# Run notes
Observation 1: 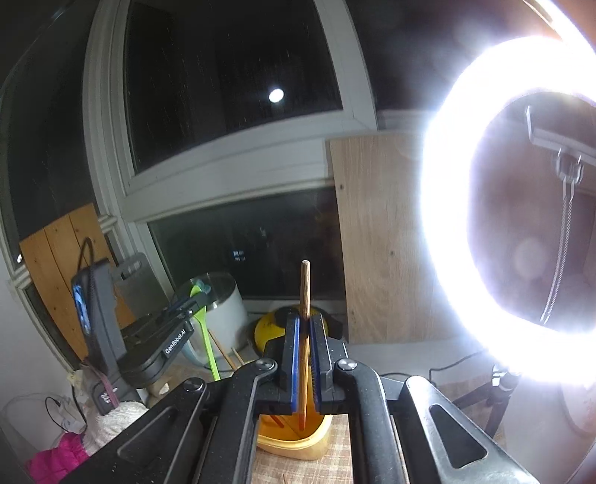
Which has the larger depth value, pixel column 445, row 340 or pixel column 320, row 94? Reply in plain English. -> Pixel column 445, row 340 is the farther one.
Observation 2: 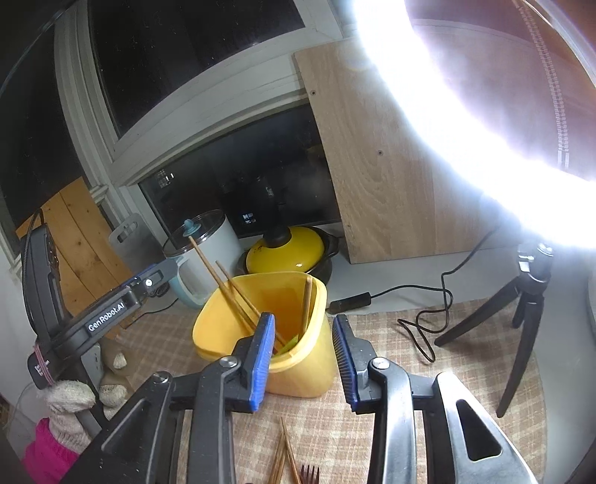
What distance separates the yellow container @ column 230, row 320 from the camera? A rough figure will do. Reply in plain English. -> Close to 28 cm.
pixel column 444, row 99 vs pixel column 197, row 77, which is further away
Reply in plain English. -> Pixel column 197, row 77, by depth.
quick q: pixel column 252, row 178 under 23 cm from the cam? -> nope
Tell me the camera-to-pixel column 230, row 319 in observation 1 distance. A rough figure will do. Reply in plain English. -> 47 cm or so.
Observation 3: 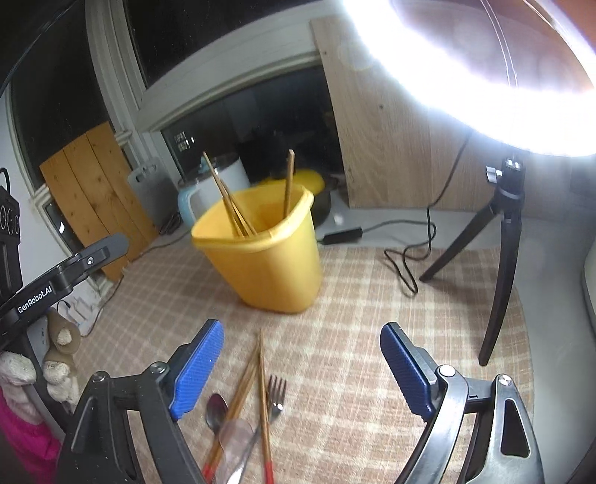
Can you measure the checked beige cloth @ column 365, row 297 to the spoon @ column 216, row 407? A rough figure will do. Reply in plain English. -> I'd say 24 cm.
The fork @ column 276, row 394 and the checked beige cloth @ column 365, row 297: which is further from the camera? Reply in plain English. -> The checked beige cloth lies farther out.
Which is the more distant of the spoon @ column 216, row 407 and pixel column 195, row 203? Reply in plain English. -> Pixel column 195, row 203 is further.
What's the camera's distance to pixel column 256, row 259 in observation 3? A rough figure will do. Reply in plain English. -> About 23 cm.
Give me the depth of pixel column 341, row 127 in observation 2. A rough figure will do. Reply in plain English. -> Close to 32 cm.
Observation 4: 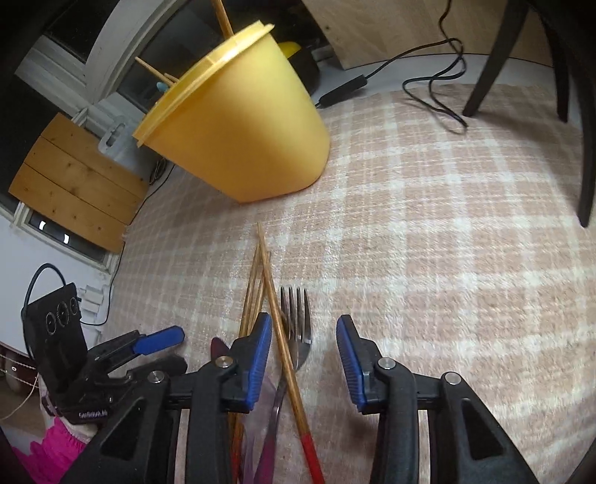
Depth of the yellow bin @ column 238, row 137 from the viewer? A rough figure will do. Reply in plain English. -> The camera is 14 cm from the yellow bin @ column 238, row 137.
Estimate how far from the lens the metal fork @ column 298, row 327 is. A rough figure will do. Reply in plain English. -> Estimated at 15 cm.
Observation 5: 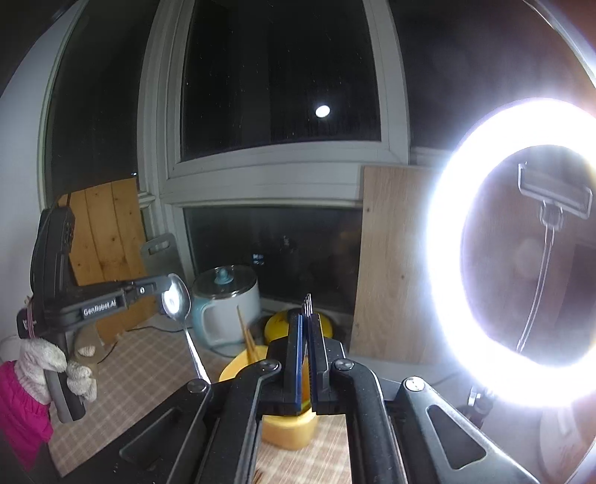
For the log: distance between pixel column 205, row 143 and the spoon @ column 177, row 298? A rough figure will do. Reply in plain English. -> It's about 51 cm.
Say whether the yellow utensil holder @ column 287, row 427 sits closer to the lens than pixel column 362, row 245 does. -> yep
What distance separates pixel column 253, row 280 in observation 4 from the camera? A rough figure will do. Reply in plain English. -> 20 cm from the camera.
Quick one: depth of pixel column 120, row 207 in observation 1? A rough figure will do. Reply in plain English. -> Depth: 54 cm.
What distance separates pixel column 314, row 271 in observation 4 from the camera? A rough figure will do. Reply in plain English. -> Approximately 17 cm.
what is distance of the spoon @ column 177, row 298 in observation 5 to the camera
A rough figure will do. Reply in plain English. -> Its depth is about 24 cm.
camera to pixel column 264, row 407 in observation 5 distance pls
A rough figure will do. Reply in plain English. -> Somewhere near 6 cm.
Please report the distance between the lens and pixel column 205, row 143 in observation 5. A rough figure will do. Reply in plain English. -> Looks like 56 cm.
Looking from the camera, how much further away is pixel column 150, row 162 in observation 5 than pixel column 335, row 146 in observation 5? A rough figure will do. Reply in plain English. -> By about 17 cm.
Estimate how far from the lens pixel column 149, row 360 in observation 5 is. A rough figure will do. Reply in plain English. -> Estimated at 45 cm.
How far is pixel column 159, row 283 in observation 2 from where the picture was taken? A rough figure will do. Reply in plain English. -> Estimated at 18 cm.
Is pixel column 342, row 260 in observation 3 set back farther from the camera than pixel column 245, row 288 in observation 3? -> yep
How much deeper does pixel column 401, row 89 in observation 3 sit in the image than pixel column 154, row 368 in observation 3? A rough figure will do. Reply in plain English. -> Looks like 22 cm.
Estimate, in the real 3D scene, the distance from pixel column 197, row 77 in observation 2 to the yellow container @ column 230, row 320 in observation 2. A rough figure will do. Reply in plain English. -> Somewhere around 46 cm.
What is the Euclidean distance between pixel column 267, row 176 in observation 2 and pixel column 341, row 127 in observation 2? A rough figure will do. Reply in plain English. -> Estimated: 24 cm.
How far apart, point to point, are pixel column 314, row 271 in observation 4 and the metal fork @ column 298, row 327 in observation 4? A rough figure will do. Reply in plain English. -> Looks like 4 cm.
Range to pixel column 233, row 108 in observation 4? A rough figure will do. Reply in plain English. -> Maybe 12 cm.
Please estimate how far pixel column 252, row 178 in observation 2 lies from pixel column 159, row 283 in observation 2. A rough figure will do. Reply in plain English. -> It's about 41 cm.
